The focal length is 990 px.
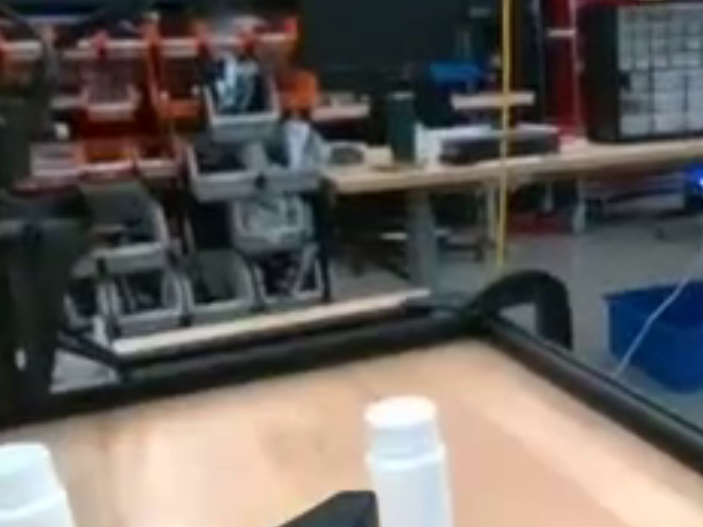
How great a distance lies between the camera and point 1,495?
18.51 inches

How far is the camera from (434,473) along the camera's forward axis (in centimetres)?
46.9

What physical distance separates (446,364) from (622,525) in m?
0.291

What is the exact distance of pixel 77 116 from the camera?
2.300 meters

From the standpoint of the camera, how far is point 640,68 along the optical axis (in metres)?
2.614

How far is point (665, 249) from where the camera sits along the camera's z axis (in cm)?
406.9

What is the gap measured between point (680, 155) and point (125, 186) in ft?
7.423

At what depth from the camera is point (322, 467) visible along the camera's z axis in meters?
0.590

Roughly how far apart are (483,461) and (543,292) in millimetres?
273

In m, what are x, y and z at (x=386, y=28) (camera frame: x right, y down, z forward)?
(0.191, -1.083, 4.755)

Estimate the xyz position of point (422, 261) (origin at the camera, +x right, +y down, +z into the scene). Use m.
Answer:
(0.213, -0.002, 2.824)

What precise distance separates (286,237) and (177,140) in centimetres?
31.9

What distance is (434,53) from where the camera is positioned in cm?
481.1

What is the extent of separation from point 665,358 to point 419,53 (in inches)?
95.66

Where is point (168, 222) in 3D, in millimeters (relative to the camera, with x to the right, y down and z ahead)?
(-397, -86, 2387)

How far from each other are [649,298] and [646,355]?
10.55 inches

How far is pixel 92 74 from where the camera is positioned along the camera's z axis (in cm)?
227.7

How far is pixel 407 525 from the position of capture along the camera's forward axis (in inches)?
18.55
